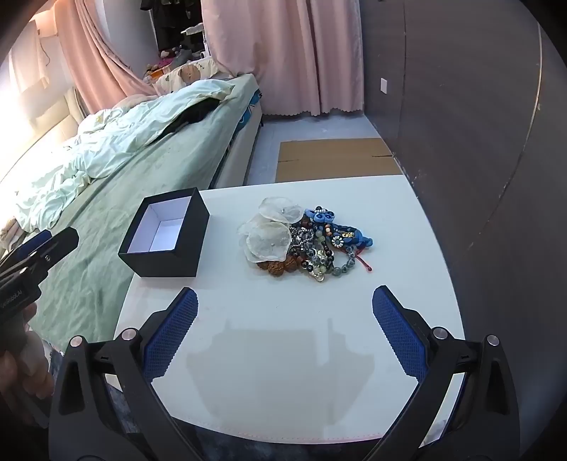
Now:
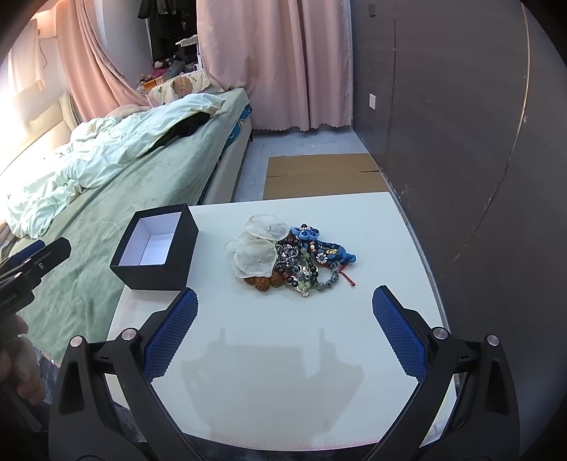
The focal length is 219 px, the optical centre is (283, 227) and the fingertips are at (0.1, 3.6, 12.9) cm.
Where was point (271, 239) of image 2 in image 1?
[285, 222]
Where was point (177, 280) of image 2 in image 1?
[187, 267]
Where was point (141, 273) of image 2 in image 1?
[150, 260]
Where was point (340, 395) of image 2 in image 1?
[350, 386]
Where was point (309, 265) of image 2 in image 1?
[325, 249]
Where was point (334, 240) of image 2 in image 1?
[349, 223]
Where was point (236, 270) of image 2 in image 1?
[249, 255]
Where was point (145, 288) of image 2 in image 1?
[155, 276]
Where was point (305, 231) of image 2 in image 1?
[320, 214]
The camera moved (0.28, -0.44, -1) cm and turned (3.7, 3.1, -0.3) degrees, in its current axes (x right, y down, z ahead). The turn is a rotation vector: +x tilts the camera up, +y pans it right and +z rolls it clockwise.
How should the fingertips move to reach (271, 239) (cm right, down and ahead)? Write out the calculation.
In image 1: (285, 222)
Lens distortion: small
With the camera's turn undone = (285, 222) rotated by (-3.7, -3.1, 0.3) degrees = (273, 236)
Parallax in y = 236 - 239 = -3 px, too small to triangulate
Estimated depth ≈ 27.3 cm
Right of the camera = (x - centre x) * depth / focal length = (271 - 283) * 27.3 / 219 = -1.5 cm
Down from the camera = (y - centre y) * depth / focal length = (239 - 227) * 27.3 / 219 = 1.5 cm
From the fingertips = (right, down, depth) - fingertips = (-1.5, 1.5, 27.3) - (0.1, 3.6, 12.9) = (-1.6, -2.1, 14.4) cm
Between the fingers? no
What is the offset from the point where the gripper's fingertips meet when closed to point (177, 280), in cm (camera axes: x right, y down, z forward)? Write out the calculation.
In image 1: (187, 267)
Lens distortion: too large to triangulate
Estimated depth ≈ 25.7 cm
Right of the camera ≈ -14.0 cm
Down from the camera ≈ 7.1 cm
From the fingertips = (right, down, depth) - fingertips = (-14.0, 7.1, 25.7) - (0.1, 3.6, 12.9) = (-14.1, 3.5, 12.8) cm
Between the fingers? no
